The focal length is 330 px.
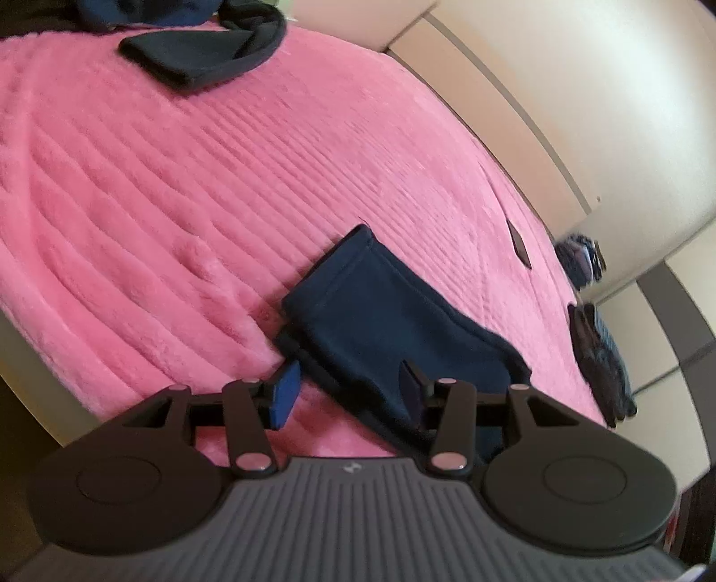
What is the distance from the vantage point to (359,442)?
14.7cm

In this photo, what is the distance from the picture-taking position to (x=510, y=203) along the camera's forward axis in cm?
110.8

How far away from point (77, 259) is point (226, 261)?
0.08 m

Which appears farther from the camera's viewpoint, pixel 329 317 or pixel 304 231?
pixel 304 231

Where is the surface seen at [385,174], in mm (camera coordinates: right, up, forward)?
(31, 134, 381)

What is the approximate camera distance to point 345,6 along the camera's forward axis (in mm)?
808

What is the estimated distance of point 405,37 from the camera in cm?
152.1

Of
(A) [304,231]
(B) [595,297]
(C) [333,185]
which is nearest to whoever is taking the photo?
(A) [304,231]

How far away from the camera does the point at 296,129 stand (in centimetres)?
29.6

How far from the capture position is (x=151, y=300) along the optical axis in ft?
0.41

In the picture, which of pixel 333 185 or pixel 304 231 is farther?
pixel 333 185

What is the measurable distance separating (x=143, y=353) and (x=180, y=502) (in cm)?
8.6

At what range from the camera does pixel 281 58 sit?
38.1 centimetres

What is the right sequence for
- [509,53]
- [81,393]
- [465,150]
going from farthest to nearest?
[509,53] > [465,150] > [81,393]

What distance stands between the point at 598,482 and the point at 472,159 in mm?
1102

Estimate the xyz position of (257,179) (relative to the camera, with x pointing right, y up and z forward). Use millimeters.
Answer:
(-71, 76, 218)

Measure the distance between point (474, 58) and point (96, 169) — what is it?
2009 millimetres

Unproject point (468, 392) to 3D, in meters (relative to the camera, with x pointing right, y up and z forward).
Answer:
(0.034, -0.032, 0.095)

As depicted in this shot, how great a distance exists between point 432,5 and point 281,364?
209.6 centimetres

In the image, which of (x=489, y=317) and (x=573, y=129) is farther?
(x=573, y=129)

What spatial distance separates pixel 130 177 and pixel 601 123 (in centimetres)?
225.3

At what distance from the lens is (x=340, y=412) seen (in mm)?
153

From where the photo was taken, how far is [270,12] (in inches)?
13.14
